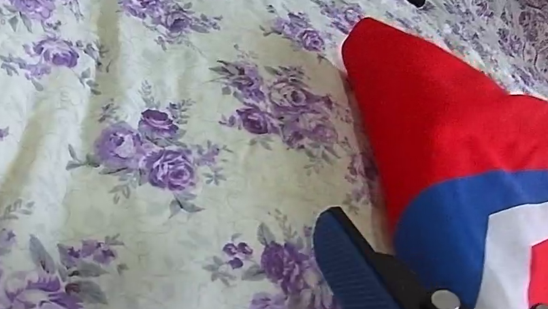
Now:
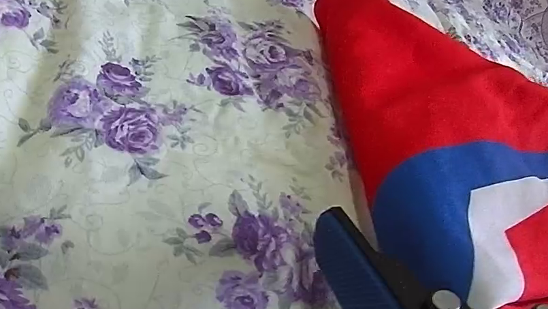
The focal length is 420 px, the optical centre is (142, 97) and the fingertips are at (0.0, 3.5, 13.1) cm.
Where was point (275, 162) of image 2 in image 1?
[298, 197]
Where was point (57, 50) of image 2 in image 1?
[100, 92]
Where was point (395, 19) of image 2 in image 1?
[417, 54]
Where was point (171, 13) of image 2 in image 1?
[204, 58]
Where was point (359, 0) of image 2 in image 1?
[383, 37]
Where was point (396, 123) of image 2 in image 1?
[418, 153]
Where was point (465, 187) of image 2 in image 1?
[482, 212]
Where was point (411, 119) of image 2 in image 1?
[432, 149]
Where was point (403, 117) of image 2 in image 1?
[424, 148]
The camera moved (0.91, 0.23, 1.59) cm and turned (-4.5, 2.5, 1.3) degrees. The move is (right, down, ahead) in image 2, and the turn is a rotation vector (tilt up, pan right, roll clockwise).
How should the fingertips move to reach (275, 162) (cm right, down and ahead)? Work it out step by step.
Same point in image 1: (298, 197)
Lens distortion: too large to triangulate
Depth by eye ≈ 14.8 cm
Right of the camera ≈ 4.9 cm
Down from the camera ≈ 2.4 cm
From the fingertips = (right, down, depth) - fingertips = (4.9, 2.4, 14.8) - (0.0, 3.5, 13.1) = (4.9, -1.1, 1.7) cm
Between the fingers? no
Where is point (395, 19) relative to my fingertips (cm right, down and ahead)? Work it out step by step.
Same point in image 1: (417, 54)
Lens distortion: too large to triangulate
Depth by eye ≈ 18.2 cm
Right of the camera ≈ 12.8 cm
Down from the camera ≈ -3.9 cm
From the fingertips = (right, down, depth) - fingertips = (12.8, -3.9, 18.2) - (0.0, 3.5, 13.1) = (12.8, -7.4, 5.1) cm
Between the fingers? no
